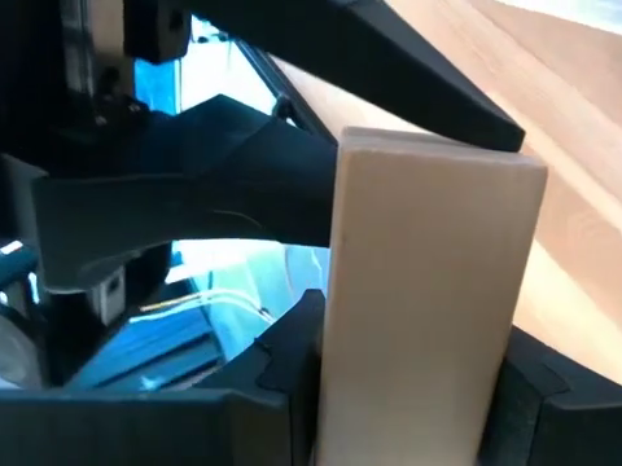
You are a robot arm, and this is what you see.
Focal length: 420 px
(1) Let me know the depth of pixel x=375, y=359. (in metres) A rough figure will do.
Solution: 0.07 metres
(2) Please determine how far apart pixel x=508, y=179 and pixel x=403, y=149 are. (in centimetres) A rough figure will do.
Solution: 2 centimetres
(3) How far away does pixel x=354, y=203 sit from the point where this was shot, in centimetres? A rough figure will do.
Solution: 7 centimetres
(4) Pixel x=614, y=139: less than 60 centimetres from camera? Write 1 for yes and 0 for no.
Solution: 1
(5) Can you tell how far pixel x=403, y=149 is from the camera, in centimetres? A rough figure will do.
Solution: 6 centimetres
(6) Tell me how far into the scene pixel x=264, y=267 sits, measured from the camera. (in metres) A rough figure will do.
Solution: 2.97 metres
